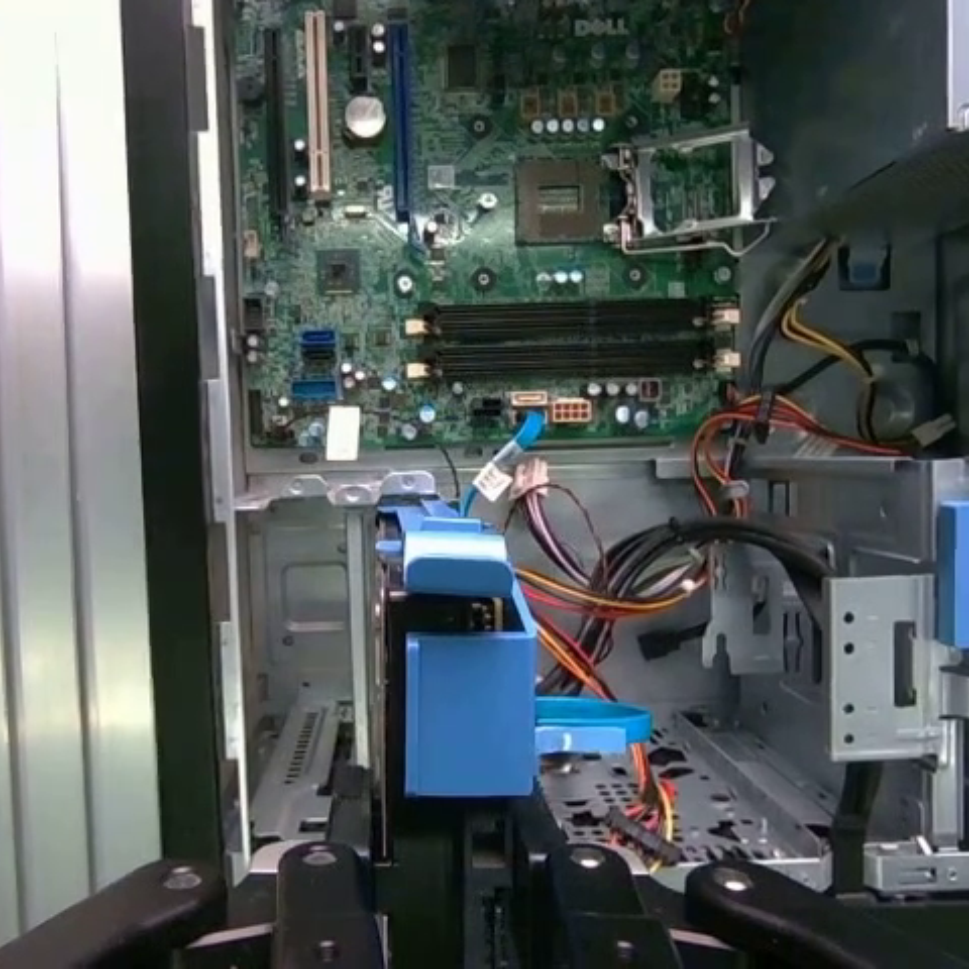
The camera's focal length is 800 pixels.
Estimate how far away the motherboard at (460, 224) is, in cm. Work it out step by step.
True span ≈ 23.9 cm
Opposite edges: (241, 224), (739, 224)
Span in the image = 739 - 241 = 498 px
Distance = focal length · true span / span in the image = 800 · 23.9 / 498 = 38.4 cm
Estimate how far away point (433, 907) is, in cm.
12.4
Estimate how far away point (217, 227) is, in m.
0.247
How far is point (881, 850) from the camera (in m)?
0.260
